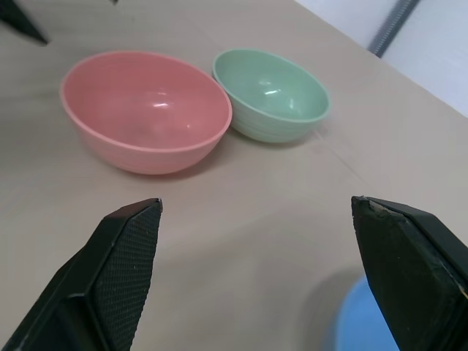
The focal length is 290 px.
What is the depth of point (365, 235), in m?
0.089
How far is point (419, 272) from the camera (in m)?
0.063
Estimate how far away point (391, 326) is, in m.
0.075
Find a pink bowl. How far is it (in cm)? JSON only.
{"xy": [147, 110], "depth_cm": 29.6}
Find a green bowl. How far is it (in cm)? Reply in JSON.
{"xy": [270, 92], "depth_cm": 37.8}
